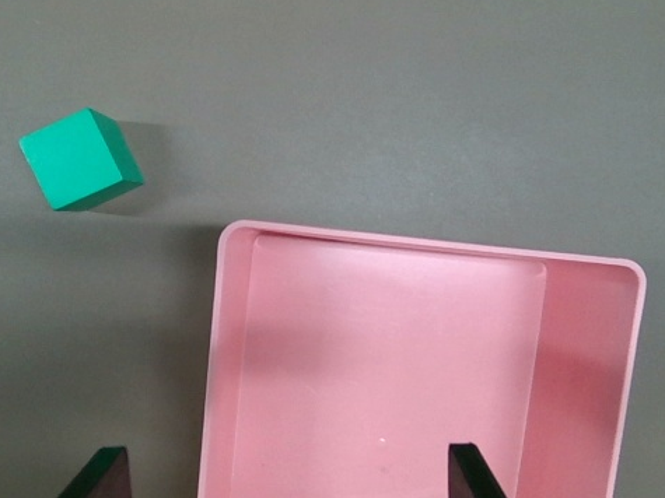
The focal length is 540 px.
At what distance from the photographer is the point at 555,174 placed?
399 mm

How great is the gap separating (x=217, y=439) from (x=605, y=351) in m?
0.244

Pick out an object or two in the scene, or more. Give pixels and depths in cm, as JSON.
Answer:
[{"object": "green cube", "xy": [80, 160], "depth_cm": 33.2}, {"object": "tray", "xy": [601, 379], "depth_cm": 33.2}]

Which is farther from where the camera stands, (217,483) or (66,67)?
(66,67)

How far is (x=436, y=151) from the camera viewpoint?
1.287ft

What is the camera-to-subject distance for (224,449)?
0.364m

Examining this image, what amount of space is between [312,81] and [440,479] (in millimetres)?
310

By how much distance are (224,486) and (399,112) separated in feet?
0.962

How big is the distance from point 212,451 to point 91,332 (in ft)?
0.448

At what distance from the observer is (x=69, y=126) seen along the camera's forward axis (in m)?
0.330

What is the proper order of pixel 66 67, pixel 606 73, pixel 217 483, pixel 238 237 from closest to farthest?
pixel 238 237
pixel 217 483
pixel 66 67
pixel 606 73

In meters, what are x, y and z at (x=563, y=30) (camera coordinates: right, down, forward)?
(0.167, -0.158, 0.392)

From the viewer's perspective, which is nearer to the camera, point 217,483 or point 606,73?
point 217,483

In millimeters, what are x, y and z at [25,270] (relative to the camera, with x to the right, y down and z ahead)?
(-218, 15, 380)

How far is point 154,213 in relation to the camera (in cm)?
38.3

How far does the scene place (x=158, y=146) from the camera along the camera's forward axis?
380 millimetres

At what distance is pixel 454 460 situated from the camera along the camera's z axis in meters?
0.141

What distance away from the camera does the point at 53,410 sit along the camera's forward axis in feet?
1.276
